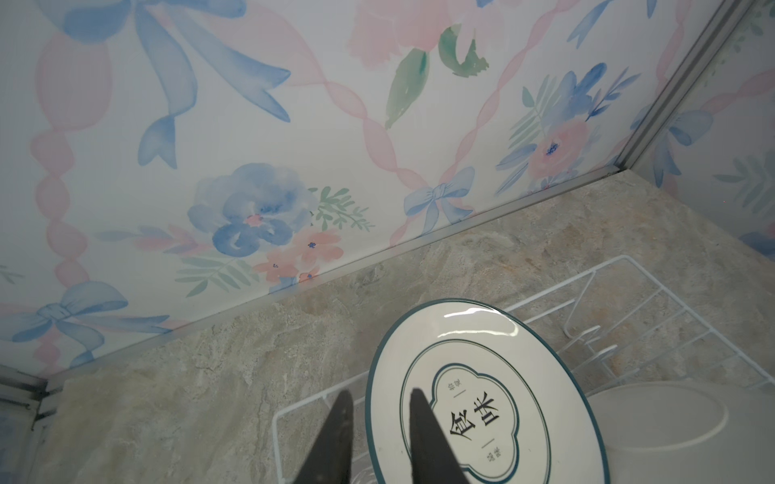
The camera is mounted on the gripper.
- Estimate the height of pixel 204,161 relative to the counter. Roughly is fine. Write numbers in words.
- twenty-three centimetres
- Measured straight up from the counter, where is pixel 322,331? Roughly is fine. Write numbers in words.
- zero centimetres
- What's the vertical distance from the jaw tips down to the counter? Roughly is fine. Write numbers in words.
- twenty-nine centimetres
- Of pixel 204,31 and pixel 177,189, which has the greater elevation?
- pixel 204,31
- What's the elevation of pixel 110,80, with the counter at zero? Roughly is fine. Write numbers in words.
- thirty-one centimetres
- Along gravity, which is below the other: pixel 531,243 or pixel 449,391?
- pixel 531,243
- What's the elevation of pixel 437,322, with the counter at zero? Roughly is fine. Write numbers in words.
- thirteen centimetres
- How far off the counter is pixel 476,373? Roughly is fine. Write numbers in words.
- eleven centimetres
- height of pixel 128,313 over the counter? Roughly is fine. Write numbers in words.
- five centimetres
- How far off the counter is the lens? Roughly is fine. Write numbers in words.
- thirty-nine centimetres
